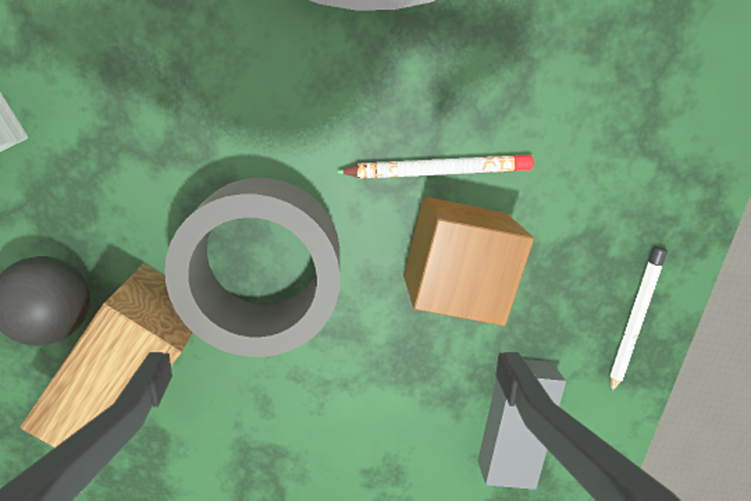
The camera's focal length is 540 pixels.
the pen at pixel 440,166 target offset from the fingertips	Right: 6.6 centimetres, up: 2.0 centimetres and forward: 18.3 centimetres
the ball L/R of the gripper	Left
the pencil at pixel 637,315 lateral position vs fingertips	Right: 20.7 centimetres
